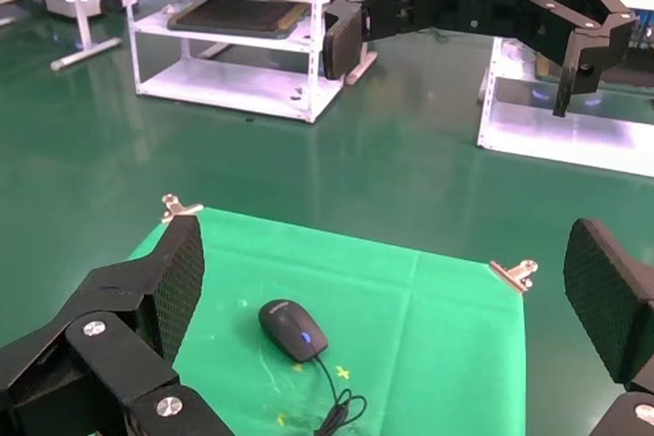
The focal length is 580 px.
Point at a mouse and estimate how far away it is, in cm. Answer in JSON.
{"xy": [291, 328], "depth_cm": 75.0}
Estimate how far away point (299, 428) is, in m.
0.668
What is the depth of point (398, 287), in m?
0.876
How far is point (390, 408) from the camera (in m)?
0.696
